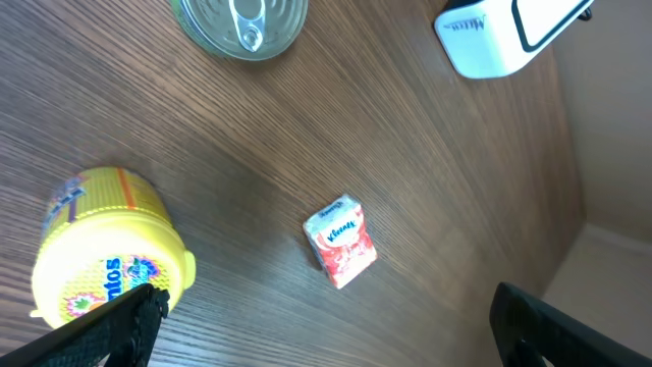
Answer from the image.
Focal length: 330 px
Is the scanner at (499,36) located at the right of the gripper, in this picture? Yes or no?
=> Yes
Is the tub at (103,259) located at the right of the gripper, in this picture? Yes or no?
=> No
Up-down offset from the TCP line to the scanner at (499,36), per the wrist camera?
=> It's 63 millimetres up.
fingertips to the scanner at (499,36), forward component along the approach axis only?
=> Roughly 245 millimetres ahead of the tips.
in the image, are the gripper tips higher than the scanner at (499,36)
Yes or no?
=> No.
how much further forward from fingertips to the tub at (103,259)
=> That'd be 27 millimetres.
